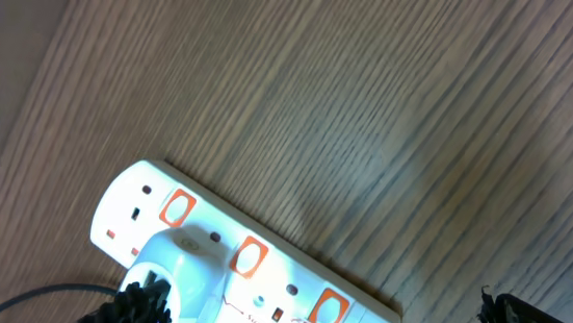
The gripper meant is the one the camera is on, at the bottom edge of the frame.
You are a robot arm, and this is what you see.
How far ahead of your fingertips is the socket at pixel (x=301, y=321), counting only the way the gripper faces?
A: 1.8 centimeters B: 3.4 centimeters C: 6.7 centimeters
C
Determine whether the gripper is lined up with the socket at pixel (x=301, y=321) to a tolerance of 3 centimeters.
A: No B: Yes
A
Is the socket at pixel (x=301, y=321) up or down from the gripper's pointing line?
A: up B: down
B
